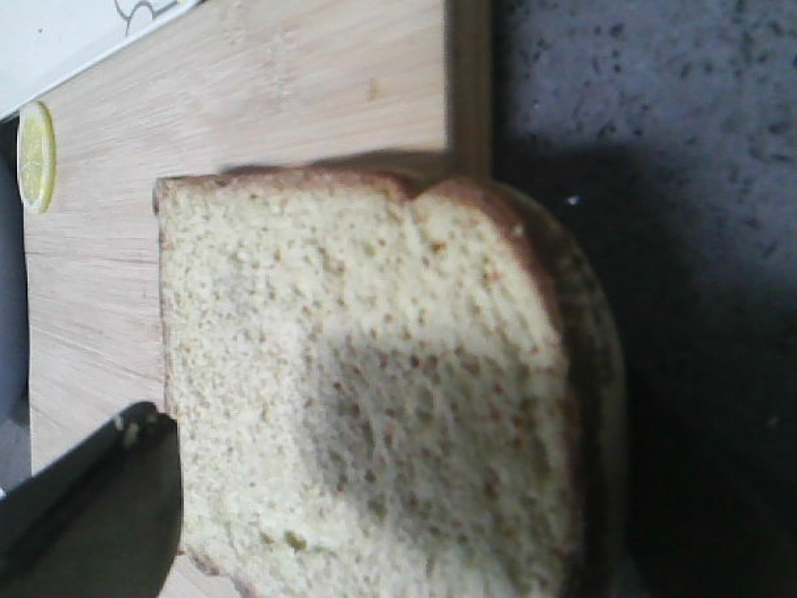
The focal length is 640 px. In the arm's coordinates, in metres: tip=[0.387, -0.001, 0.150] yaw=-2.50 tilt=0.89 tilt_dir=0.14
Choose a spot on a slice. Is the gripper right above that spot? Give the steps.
Slice: at (395, 368)
Spot straight below the gripper: (422, 436)
Error right in the picture ≈ -0.007 m
Error up in the picture ≈ 0.012 m
Picture right, in the arm's axes = (cos(yaw), sin(yaw)) = (cos(-2.50), sin(-2.50)) = (-0.801, -0.598)
Picture up, in the arm's axes = (-sin(yaw), cos(yaw)) = (0.598, -0.801)
Move = error right * picture right + error up * picture up = -0.007 * (-0.801, -0.598) + 0.012 * (0.598, -0.801) = (0.013, -0.005) m
New position = tip + move = (0.387, -0.001) + (0.013, -0.005) = (0.400, -0.006) m
Length of the move = sqrt(0.013^2 + (-0.005)^2) = 0.014 m
Lined up (within 0.02 m)? 0.014 < 0.02, so yes
